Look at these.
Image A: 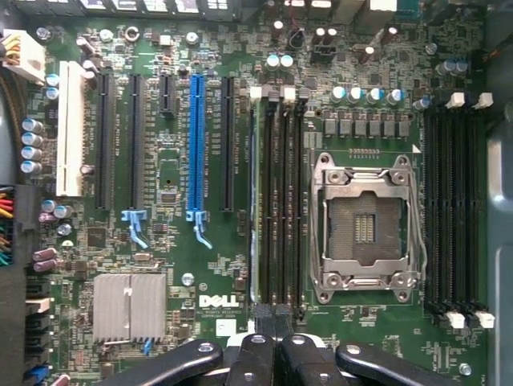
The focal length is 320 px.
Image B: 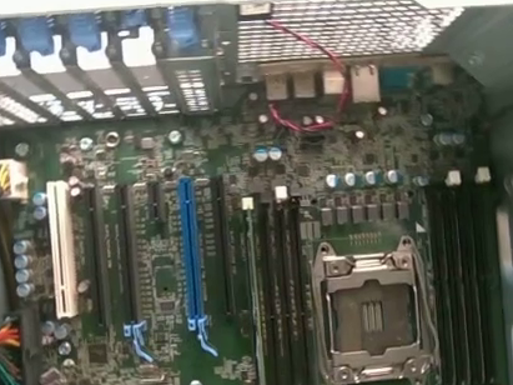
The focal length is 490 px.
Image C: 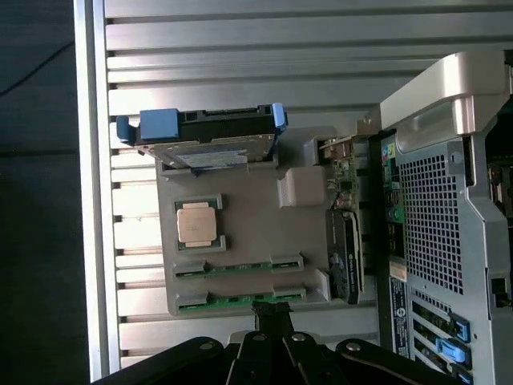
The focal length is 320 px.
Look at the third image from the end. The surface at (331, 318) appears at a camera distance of 22.1 centimetres.
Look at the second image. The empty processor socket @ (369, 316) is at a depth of 32.8 centimetres.
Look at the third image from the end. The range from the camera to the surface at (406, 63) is 22.9 centimetres.
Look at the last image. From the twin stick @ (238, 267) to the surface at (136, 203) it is 14.4 centimetres.
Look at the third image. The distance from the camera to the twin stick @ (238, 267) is 36.2 centimetres.
